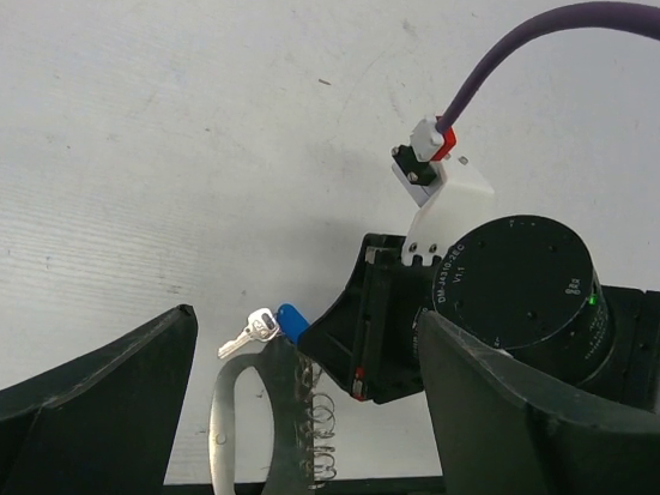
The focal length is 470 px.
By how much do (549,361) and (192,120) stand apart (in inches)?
12.33

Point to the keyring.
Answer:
(262, 325)

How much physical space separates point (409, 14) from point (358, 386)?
39.9cm

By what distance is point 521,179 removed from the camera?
534 mm

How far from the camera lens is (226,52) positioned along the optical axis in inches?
15.65

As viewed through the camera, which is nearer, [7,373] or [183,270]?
[7,373]

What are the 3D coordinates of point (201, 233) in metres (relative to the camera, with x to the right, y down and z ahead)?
(-0.099, -0.011, 0.362)

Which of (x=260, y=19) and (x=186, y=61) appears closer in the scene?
(x=186, y=61)

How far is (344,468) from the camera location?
384mm

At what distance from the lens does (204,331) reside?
35.1cm

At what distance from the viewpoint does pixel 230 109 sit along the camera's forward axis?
39.0 centimetres

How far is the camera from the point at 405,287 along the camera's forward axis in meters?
0.262

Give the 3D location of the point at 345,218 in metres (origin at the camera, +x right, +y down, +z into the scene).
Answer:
(0.014, -0.025, 0.422)

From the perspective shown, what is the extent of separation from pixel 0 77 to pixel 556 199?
0.548 meters

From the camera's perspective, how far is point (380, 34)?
0.475m

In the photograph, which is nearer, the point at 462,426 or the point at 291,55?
the point at 462,426

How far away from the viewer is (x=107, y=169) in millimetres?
338

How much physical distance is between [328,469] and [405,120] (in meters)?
0.329

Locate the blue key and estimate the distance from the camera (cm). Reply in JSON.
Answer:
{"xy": [291, 323], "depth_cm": 36.5}
